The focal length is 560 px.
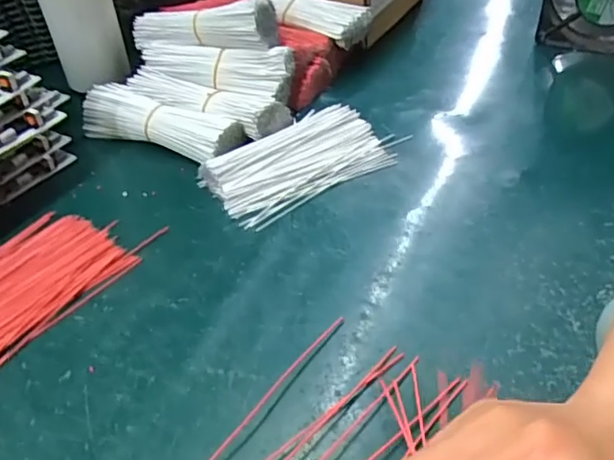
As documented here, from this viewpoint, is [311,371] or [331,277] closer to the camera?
[311,371]

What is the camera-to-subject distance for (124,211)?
1.400 feet

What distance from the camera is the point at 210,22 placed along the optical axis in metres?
0.496

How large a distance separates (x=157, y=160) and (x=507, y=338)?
31.2 centimetres

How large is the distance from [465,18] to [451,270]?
1.298 feet

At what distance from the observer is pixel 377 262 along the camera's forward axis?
376mm

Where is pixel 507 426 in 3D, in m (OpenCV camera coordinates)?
(0.073, 0.072, 0.205)

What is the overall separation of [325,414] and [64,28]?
1.404ft

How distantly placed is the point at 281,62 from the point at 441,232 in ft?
0.686

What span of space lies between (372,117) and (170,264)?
22.9 cm

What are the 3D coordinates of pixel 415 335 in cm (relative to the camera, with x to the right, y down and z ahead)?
(6.4, 6.2, 33.0)

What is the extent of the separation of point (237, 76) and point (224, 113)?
1.89 inches

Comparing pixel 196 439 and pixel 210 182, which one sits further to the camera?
pixel 210 182

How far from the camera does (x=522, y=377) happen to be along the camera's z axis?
12.13 inches

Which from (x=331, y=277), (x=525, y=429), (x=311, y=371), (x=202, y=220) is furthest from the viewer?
(x=202, y=220)

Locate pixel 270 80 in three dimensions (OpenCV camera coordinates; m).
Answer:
(-0.031, -0.130, 0.490)

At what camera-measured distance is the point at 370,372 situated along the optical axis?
311mm

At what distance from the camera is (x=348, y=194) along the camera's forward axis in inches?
17.14

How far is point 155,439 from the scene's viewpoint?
29.2cm

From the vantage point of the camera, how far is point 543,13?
1.962 ft

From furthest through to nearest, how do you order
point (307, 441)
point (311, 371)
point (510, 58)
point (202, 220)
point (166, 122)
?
point (510, 58) → point (166, 122) → point (202, 220) → point (311, 371) → point (307, 441)

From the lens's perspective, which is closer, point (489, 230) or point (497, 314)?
point (497, 314)

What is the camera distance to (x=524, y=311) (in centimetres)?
34.1
